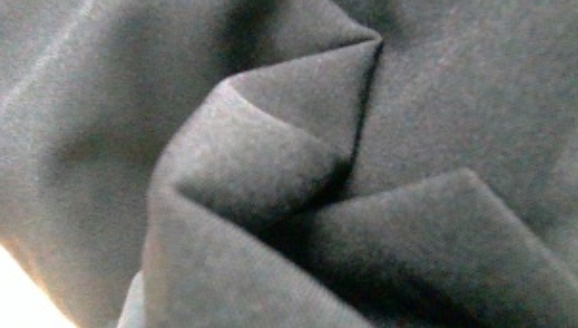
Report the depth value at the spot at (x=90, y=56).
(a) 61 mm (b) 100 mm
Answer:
b
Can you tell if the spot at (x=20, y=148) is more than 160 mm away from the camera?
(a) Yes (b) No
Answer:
b
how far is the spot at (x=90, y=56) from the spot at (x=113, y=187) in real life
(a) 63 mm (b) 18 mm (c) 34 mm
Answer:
c
